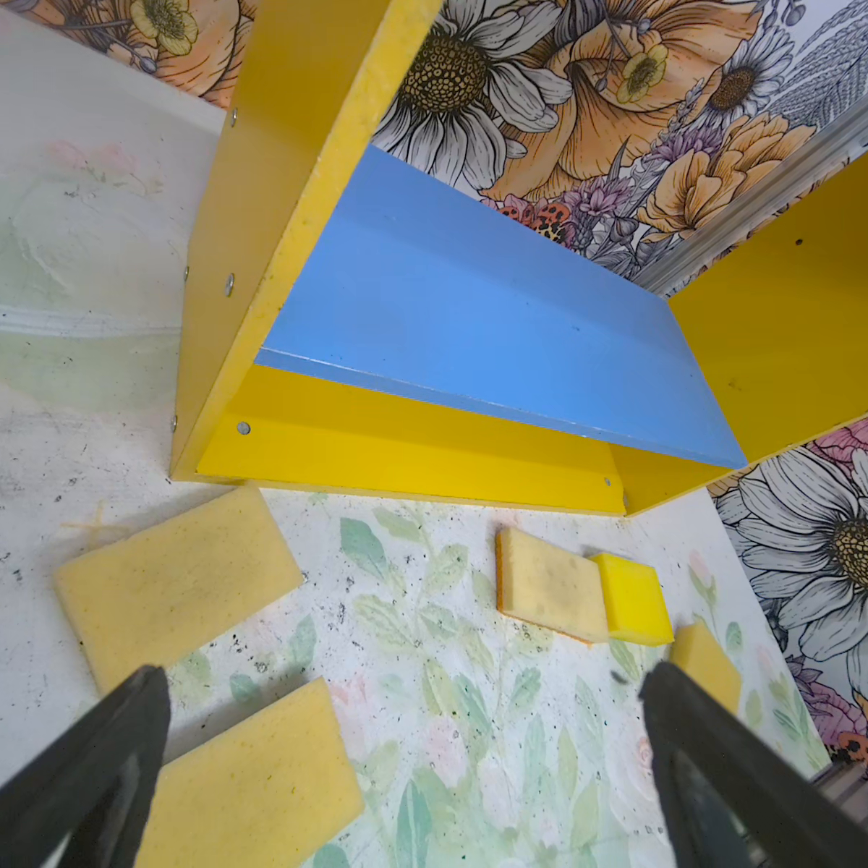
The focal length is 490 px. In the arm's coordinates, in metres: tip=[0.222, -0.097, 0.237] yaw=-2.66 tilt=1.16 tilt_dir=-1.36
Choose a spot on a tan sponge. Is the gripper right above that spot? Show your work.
Tan sponge: pixel (258, 775)
Going straight down, the gripper lands at: (169, 758)
Gap right in the picture ≈ 0.041 m
Gap up in the picture ≈ -0.007 m
Picture right, in the arm's axes = (cos(yaw), sin(yaw)) = (cos(-2.66), sin(-2.66)) = (-0.886, -0.463)
Picture up, in the arm's axes = (-sin(yaw), cos(yaw)) = (0.463, -0.886)
Move = gap right * picture right + gap up * picture up = 0.041 * (-0.886, -0.463) + (-0.007) * (0.463, -0.886) = (-0.040, -0.013) m
Goal = tip + move = (0.222, -0.097) + (-0.040, -0.013) = (0.182, -0.110) m
Distance to move = sqrt((-0.040)^2 + (-0.013)^2) = 0.042 m
Lined up (within 0.02 m)? 0.042 >= 0.02, so no
